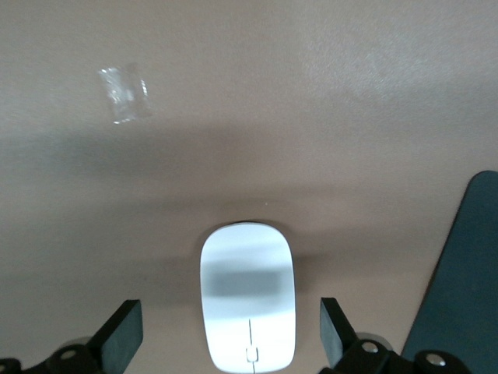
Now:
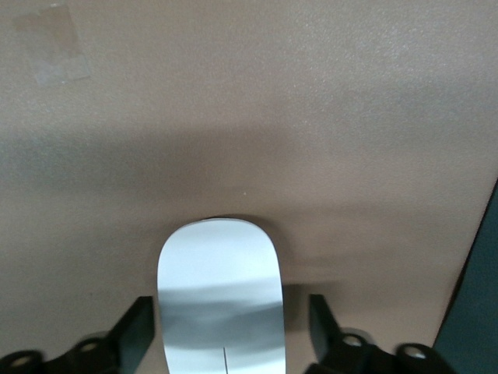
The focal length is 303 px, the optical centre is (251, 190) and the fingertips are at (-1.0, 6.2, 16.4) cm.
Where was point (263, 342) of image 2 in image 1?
[278, 297]
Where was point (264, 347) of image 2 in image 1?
[278, 300]
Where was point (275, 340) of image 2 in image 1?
[287, 297]
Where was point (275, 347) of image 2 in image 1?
[287, 301]
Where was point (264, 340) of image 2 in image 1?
[278, 295]
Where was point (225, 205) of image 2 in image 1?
[250, 211]
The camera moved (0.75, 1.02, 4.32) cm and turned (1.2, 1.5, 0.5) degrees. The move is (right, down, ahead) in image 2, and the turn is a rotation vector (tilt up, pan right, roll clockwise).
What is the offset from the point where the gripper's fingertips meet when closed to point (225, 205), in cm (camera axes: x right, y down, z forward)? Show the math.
Same point in image 1: (250, 211)
Lens distortion: small
Corrected for the turn = (250, 211) rotated by (-1.2, -1.5, -0.5) degrees = (242, 217)
Disparity in x = 242 − 225 = 17 px
Pixels from centre = 242 − 251 = -9 px
Depth = (focal length × move right − pixels from centre × move ahead) / disparity = (303 × 0.75 − (-9) × 4.32) / 17 = (227.25 − (-38.88)) / 17 = 266.13 / 17 = 15.7 cm
Right of the camera = (x − centre x) × depth / focal length = (225 − 251) × 15.7 / 303 = -1.3 cm
Down from the camera = (y − centre y) × depth / focal length = (205 − 190) × 15.7 / 303 = 0.8 cm
From the fingertips = (right, down, depth) − fingertips = (-1.3, 0.8, 15.7) − (-1.0, 6.2, 16.4) = (-0.3, -5.4, -0.7) cm
Between the fingers? no
